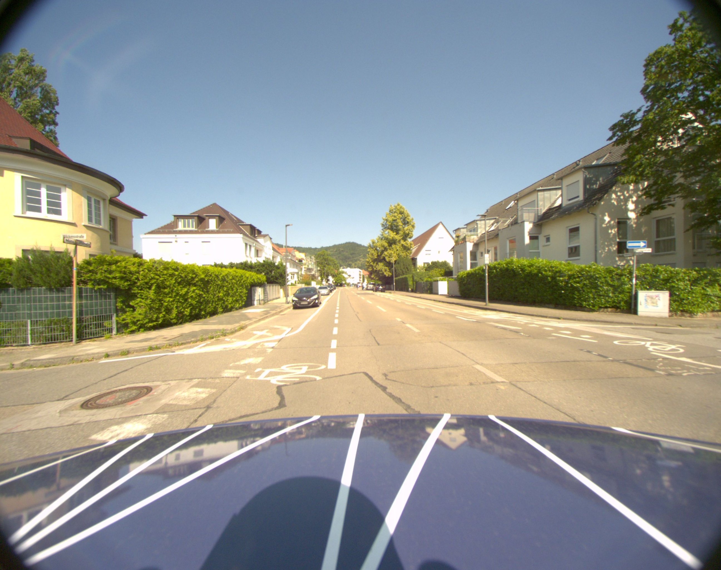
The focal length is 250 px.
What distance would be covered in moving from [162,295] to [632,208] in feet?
83.9

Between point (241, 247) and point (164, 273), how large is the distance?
25.4 m

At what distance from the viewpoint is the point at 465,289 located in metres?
22.3

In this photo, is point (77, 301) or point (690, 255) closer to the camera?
point (77, 301)

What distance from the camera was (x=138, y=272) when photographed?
26.5ft

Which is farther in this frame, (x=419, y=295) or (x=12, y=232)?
(x=419, y=295)

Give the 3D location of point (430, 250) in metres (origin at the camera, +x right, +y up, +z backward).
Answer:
(15.61, 8.40, -57.52)

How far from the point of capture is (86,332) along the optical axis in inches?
282

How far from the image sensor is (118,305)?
25.4 ft

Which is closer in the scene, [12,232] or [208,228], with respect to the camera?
[12,232]

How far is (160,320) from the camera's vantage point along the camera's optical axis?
28.7ft

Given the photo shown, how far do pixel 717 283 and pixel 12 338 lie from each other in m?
22.8

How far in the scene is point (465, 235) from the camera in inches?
1189

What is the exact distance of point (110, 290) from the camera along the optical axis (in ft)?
24.3

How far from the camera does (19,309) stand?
6.32m

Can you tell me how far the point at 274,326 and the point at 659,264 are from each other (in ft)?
75.3

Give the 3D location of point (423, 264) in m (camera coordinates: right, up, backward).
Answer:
(13.08, 4.95, -53.57)

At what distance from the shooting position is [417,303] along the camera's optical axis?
20942mm

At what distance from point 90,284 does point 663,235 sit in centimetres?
2828

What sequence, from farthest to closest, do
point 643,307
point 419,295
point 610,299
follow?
1. point 419,295
2. point 610,299
3. point 643,307

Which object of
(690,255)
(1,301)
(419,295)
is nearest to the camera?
(1,301)

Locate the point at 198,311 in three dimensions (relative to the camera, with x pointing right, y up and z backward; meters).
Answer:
(-7.11, -1.01, -10.99)

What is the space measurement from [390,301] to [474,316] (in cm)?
1039
